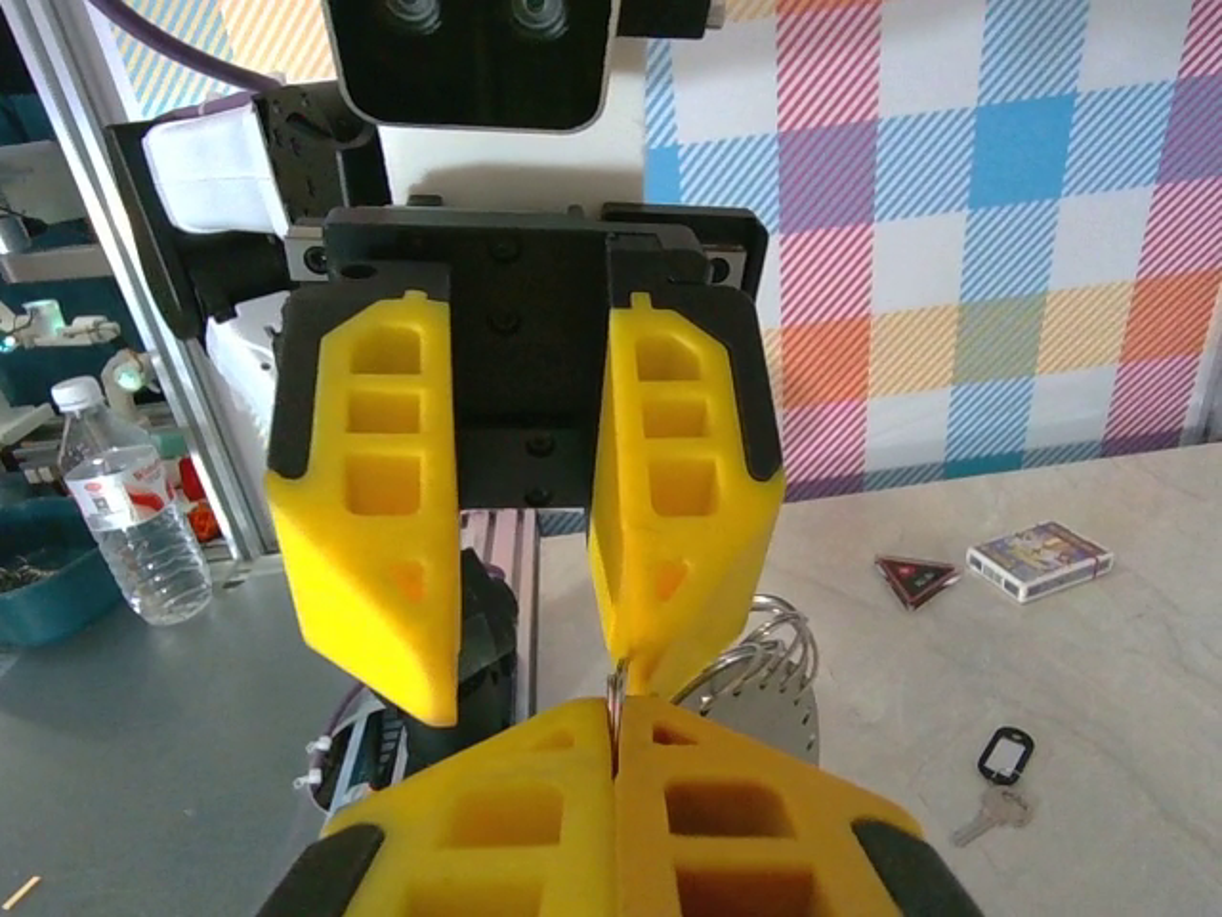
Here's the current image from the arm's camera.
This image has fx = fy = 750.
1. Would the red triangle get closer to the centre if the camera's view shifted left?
no
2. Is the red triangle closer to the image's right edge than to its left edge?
yes
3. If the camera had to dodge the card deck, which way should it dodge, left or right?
left
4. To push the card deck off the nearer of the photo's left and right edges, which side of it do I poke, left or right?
left
